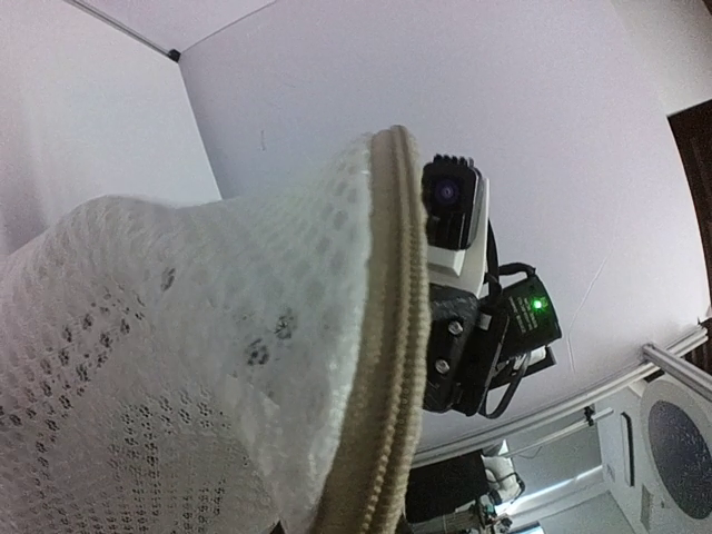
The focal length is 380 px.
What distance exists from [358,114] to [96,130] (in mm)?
477

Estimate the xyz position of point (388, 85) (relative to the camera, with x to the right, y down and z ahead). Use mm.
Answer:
(82, -346, 689)

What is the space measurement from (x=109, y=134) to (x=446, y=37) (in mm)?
638

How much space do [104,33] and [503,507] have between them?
11.246ft

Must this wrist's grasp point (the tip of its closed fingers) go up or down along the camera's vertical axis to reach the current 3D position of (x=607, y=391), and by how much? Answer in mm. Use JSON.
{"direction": "down", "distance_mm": 232}

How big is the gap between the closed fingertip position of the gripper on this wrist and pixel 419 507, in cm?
208.3

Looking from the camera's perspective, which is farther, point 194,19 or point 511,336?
point 194,19

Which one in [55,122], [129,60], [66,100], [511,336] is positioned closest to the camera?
[511,336]

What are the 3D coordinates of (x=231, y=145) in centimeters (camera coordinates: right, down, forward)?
(-24.0, -24.3, 74.6)

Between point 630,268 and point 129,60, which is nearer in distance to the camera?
point 129,60

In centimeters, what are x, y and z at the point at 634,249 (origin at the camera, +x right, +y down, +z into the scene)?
(60.5, -2.5, 64.1)

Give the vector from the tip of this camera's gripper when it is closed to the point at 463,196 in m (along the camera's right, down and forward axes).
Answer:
(0.068, -0.090, 0.117)

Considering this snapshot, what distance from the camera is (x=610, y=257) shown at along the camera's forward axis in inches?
25.69

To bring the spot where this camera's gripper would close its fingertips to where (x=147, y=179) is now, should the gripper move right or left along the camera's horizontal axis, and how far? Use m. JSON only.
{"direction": "left", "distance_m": 0.287}

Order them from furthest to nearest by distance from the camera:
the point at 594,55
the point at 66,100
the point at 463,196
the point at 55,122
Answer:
1. the point at 594,55
2. the point at 66,100
3. the point at 55,122
4. the point at 463,196

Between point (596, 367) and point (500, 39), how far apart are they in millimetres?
718

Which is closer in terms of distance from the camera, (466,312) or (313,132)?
(466,312)

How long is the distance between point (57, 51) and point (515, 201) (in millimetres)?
794

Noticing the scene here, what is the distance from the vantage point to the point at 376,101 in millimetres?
696

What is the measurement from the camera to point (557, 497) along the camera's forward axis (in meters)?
3.999

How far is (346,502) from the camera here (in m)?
0.061

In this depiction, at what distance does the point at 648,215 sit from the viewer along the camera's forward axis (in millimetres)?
628

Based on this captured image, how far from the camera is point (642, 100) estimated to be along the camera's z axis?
602mm

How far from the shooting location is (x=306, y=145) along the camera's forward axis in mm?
725

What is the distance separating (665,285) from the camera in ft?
2.076

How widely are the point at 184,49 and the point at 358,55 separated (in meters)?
0.413

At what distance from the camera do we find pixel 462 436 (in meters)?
0.740
